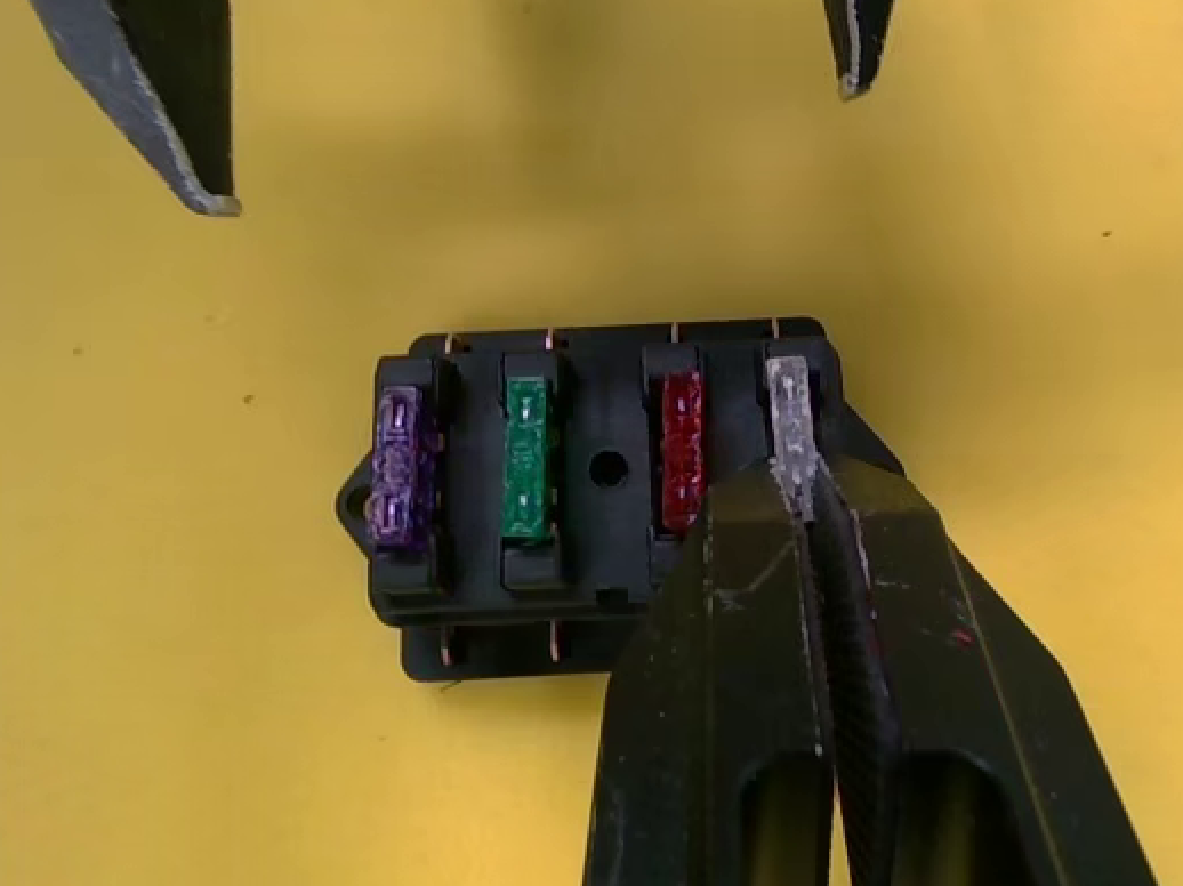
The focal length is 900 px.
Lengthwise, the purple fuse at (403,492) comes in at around 2.1 cm.
